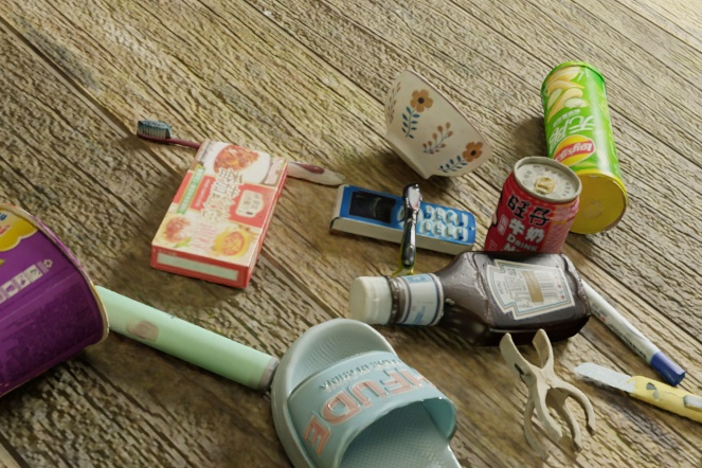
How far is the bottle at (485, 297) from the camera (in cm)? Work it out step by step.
Edges: (349, 297), (585, 297)
Physical size parallel to the image plane ≈ 18.6 cm
Apparent size = 585 - 349 = 236 px
Focal length ≈ 970 px
Depth = focal length × physical size / apparent size = 970 × 18.6 / 236 = 76.4 cm
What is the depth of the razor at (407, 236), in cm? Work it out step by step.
Edges: (414, 182), (403, 275)
Physical size parallel to the image plane ≈ 7.6 cm
Apparent size = √((414 - 403)² + (275 - 182)²) = 94 px
Depth = focal length × physical size / apparent size = 970 × 7.6 / 94 = 78.4 cm
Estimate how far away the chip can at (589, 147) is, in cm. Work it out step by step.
Edges: (565, 62), (599, 232)
Physical size parallel to the image plane ≈ 17.4 cm
Apparent size = √((599 - 565)² + (232 - 62)²) = 173 px
Depth = focal length × physical size / apparent size = 970 × 17.4 / 173 = 97.6 cm
